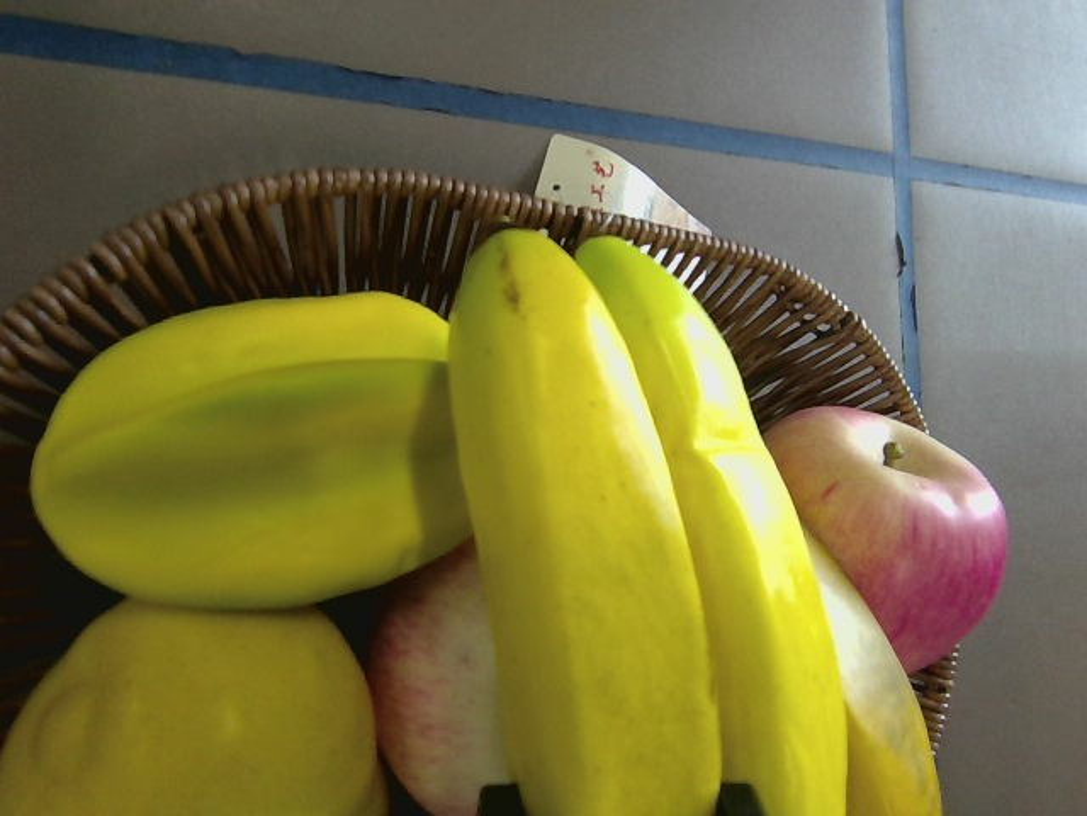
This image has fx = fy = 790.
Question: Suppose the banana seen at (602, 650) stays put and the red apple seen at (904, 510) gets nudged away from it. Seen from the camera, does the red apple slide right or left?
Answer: Right

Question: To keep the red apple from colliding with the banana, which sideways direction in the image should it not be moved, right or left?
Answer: Left

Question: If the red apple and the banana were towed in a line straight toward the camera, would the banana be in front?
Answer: Yes

